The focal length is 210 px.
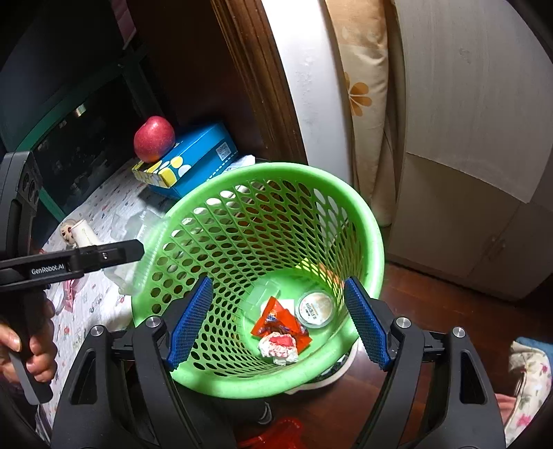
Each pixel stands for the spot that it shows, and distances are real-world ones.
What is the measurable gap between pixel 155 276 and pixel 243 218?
0.529 ft

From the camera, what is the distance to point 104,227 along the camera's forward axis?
0.464 metres

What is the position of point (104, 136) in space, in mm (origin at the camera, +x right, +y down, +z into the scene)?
(-748, -374, 628)

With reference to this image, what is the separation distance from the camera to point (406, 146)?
0.404 meters

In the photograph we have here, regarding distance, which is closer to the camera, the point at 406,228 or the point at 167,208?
the point at 167,208

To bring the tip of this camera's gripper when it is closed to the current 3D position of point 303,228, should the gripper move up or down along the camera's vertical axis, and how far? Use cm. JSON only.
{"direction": "up", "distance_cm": 2.9}

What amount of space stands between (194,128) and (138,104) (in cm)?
62.3

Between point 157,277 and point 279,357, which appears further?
point 279,357

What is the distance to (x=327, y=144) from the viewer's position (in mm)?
548

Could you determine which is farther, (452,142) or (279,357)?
(452,142)

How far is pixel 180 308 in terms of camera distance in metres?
0.081

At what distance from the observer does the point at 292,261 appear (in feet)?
1.326

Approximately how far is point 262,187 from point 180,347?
25.8cm

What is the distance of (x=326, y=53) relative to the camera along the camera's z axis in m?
0.411

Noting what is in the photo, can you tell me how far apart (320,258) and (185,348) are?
0.981ft

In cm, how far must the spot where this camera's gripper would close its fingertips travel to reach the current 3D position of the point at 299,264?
28.4

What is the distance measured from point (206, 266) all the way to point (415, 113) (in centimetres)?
49.9

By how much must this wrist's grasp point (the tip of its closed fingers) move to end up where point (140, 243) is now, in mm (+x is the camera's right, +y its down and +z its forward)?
(-119, -19, 25)

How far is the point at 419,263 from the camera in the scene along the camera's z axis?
0.663 meters

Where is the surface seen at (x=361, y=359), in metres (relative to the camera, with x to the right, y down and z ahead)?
(0.288, 0.470, 0.585)

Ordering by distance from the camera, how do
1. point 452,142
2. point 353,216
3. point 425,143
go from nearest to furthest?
point 353,216 → point 452,142 → point 425,143

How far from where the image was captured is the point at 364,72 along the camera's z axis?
39.3 centimetres

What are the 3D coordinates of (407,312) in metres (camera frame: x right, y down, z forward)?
(0.481, 0.331, 0.636)

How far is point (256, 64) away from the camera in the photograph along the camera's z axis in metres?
0.261

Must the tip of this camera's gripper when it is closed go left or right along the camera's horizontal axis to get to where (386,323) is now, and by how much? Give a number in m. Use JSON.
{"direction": "right", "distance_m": 0.043}

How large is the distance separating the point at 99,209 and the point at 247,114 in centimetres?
67.1

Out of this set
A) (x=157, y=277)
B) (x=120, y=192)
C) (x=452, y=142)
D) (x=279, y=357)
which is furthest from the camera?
(x=120, y=192)
